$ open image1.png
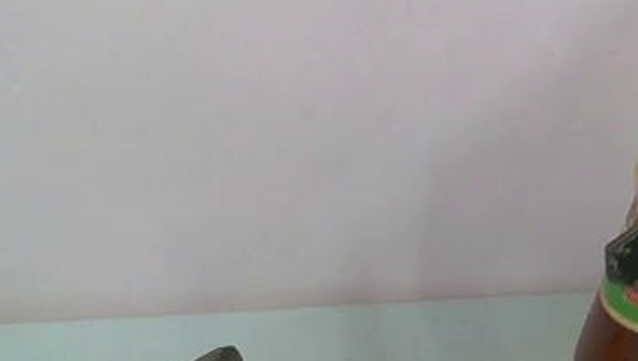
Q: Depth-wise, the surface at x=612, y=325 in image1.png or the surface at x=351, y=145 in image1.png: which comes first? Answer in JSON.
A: {"result": "surface at x=612, y=325 in image1.png"}
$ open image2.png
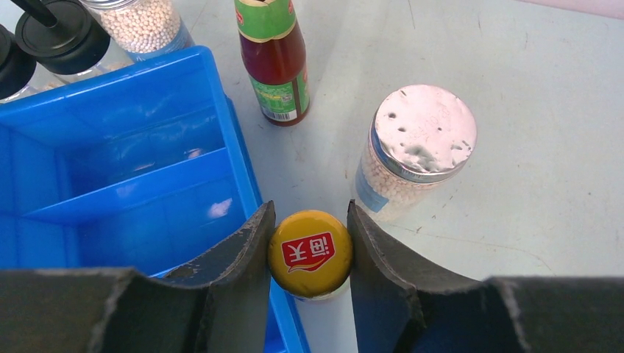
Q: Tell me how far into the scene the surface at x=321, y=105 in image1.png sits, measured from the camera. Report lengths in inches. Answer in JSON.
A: {"result_in": 22.9}
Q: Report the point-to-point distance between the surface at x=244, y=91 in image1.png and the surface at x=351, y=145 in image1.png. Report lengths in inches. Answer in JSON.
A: {"result_in": 3.5}
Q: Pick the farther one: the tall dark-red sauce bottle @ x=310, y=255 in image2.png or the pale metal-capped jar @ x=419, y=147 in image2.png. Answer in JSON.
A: {"result": "pale metal-capped jar"}
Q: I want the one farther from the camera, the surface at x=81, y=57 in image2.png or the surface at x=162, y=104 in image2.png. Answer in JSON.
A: {"result": "surface at x=162, y=104 in image2.png"}
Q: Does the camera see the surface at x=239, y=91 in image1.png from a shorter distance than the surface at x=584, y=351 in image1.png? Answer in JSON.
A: {"result": false}
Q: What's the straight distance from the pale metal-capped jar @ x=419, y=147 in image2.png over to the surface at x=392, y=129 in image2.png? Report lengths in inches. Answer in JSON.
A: {"result_in": 0.7}
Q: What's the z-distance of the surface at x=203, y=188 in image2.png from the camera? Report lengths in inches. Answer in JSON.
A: {"result_in": 12.5}
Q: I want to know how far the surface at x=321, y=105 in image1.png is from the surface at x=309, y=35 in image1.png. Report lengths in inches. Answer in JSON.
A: {"result_in": 2.1}
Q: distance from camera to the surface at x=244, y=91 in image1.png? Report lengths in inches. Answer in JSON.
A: {"result_in": 22.7}
